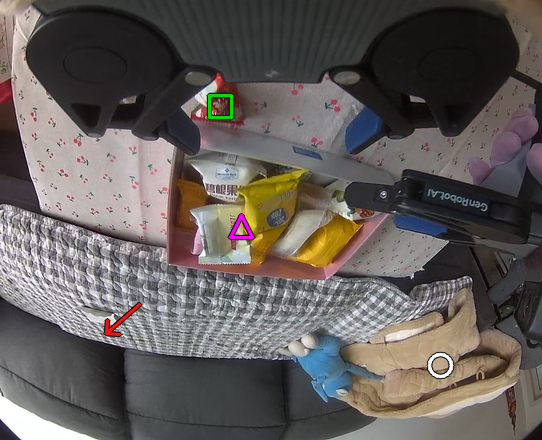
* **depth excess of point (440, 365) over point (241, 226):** 13.1in.
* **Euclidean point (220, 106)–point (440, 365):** 38.7in.
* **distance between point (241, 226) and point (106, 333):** 23.0in.
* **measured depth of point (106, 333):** 20.5in.
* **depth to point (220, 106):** 7.4in.
